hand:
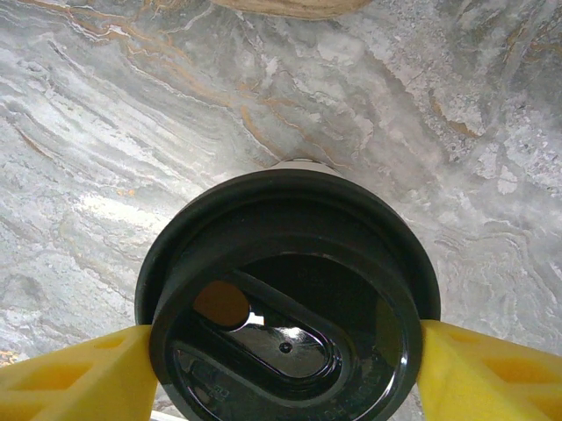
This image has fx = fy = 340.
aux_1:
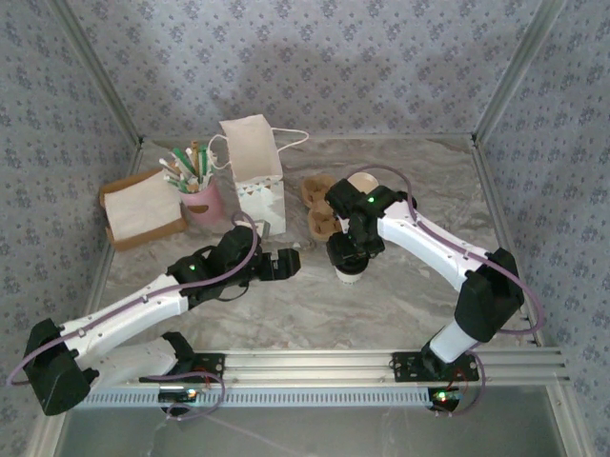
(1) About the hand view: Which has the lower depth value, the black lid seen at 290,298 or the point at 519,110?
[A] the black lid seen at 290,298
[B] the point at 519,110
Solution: [A] the black lid seen at 290,298
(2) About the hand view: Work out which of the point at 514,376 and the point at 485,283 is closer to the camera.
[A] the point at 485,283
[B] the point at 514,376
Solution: [B] the point at 514,376
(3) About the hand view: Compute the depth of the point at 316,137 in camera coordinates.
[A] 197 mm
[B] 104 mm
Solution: [A] 197 mm
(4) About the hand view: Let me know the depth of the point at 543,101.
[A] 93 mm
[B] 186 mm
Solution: [B] 186 mm
